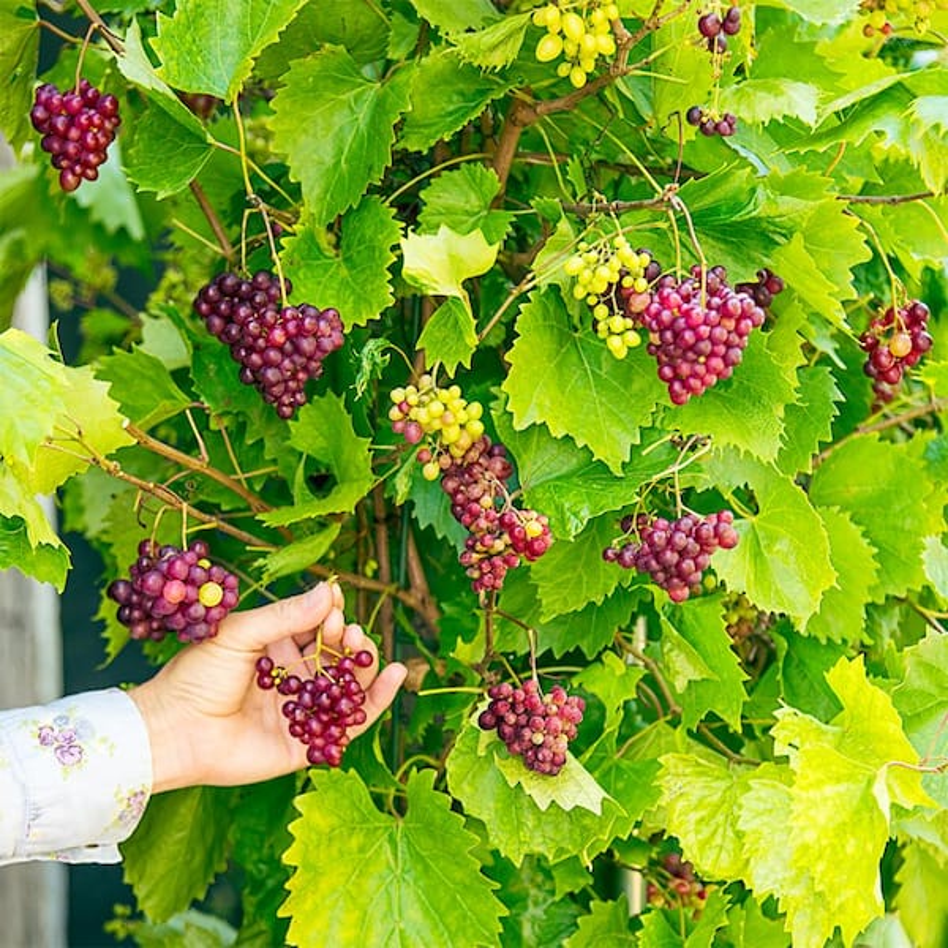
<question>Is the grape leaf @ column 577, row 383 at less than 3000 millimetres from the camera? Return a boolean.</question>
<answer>true</answer>
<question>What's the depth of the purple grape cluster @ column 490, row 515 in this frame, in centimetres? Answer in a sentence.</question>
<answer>The distance from the camera to the purple grape cluster @ column 490, row 515 is 150.5 centimetres.</answer>
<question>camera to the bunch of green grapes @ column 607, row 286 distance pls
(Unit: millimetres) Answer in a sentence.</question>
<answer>The z-distance from the camera to the bunch of green grapes @ column 607, row 286 is 1500 millimetres.</answer>
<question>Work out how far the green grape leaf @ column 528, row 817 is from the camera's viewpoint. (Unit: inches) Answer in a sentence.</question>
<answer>In this image, the depth of the green grape leaf @ column 528, row 817 is roughly 64.0 inches.</answer>
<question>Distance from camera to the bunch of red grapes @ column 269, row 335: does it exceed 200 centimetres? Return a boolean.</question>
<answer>false</answer>
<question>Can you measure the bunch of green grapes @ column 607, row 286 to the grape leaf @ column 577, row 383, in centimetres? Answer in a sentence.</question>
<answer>distance from the bunch of green grapes @ column 607, row 286 to the grape leaf @ column 577, row 383 is roughly 8.3 centimetres</answer>
